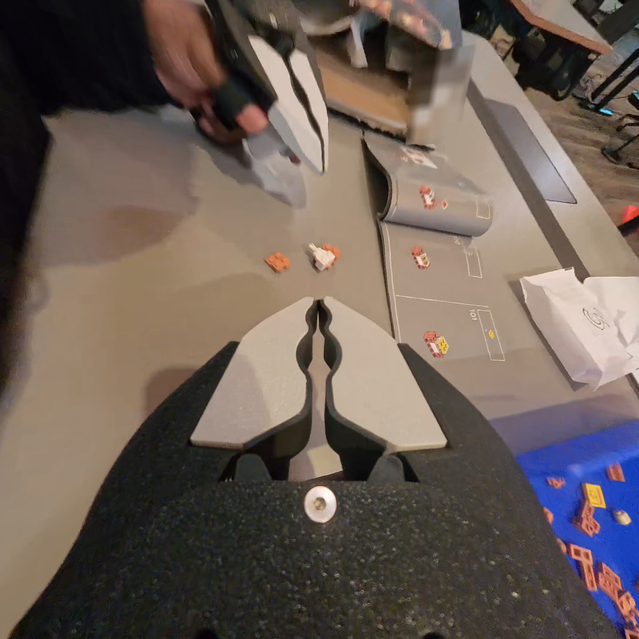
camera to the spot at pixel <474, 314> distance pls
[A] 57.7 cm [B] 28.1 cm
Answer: B
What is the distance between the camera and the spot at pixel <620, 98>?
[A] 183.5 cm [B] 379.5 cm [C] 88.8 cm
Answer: B
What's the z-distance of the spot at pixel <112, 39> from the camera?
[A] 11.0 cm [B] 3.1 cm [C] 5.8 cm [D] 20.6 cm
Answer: D
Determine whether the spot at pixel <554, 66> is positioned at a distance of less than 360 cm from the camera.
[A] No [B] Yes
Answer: B
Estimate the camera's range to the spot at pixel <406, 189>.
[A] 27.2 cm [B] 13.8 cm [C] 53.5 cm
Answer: A
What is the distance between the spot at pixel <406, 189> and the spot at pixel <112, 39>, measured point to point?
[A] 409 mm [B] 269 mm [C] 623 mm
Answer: B
